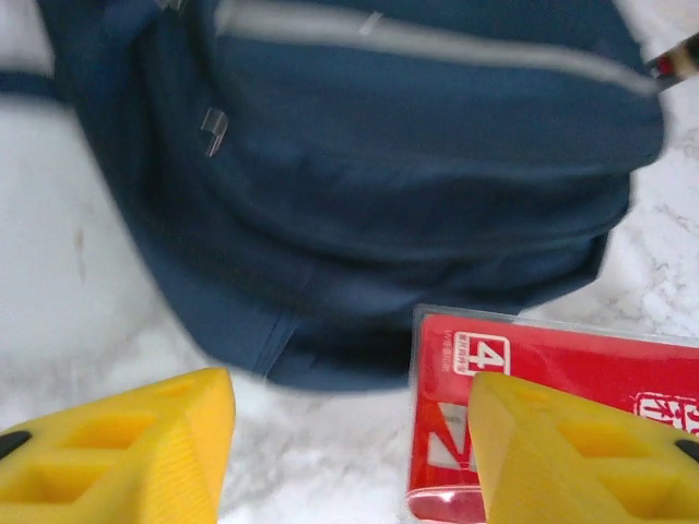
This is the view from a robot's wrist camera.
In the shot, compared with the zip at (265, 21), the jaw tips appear lower.
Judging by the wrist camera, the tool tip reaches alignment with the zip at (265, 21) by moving up.
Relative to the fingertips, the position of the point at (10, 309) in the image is higher.
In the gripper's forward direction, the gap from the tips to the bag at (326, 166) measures 94 mm.
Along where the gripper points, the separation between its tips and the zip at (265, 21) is 110 mm.
